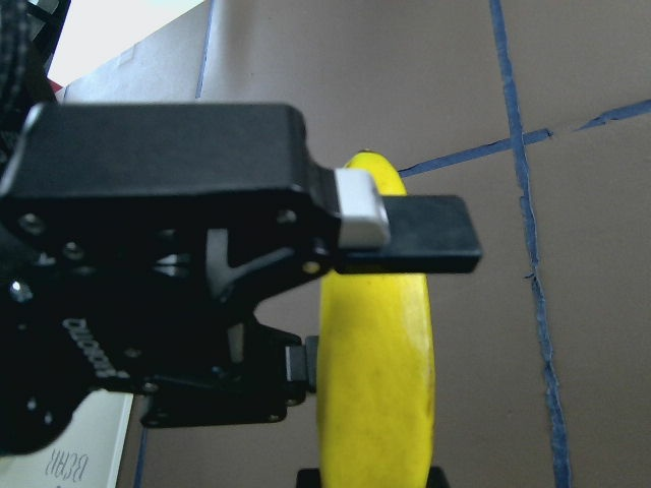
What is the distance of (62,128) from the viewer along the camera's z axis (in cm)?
9.3

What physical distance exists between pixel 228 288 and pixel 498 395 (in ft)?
0.870

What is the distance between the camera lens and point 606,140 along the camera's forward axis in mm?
336

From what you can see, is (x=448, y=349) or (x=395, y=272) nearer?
(x=395, y=272)

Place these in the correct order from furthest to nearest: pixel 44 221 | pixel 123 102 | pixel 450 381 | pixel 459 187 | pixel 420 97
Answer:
pixel 123 102 → pixel 420 97 → pixel 459 187 → pixel 450 381 → pixel 44 221

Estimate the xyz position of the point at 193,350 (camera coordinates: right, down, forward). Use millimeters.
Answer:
(-40, 32, 140)

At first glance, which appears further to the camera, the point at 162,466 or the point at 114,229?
the point at 162,466

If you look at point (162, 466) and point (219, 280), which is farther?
point (162, 466)

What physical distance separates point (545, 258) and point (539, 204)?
4.2 centimetres

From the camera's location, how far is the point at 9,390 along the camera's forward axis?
126mm

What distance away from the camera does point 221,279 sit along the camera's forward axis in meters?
0.115

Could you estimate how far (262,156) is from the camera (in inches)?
3.71

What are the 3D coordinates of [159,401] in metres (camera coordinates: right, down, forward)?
(-0.057, 0.054, 0.160)

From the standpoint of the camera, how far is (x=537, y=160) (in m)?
0.359

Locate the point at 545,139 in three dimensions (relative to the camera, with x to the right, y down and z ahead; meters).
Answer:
(0.168, -0.079, 0.360)

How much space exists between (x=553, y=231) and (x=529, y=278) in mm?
38

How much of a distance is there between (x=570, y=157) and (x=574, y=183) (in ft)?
0.072

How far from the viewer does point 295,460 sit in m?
0.387

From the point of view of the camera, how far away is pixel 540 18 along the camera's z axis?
1.306 ft

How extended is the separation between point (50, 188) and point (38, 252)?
0.030 meters

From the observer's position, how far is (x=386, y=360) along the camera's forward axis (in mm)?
121

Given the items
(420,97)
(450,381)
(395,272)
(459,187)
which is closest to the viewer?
(395,272)

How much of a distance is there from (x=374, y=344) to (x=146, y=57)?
799mm
